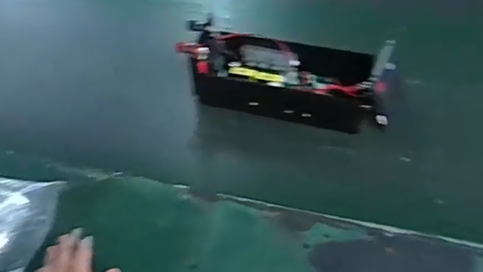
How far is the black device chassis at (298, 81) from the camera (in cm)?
70.3
